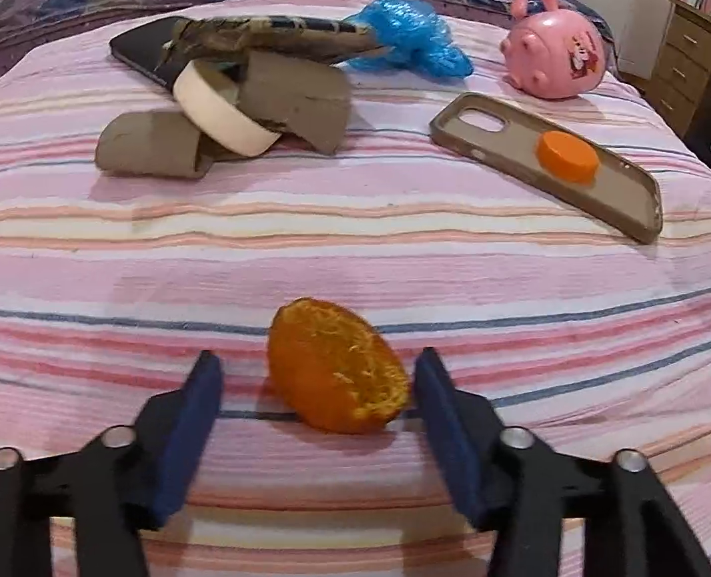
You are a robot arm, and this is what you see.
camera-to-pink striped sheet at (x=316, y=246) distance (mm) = 161
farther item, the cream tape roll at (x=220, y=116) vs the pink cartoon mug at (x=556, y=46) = pink cartoon mug
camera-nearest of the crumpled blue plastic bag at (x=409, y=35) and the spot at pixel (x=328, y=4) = crumpled blue plastic bag at (x=409, y=35)
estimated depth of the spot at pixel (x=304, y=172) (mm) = 192
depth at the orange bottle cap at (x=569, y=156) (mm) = 206
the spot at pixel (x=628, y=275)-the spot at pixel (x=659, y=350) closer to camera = spot at pixel (x=659, y=350)
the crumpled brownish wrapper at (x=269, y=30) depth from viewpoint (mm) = 162
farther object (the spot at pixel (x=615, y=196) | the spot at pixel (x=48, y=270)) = spot at pixel (x=615, y=196)
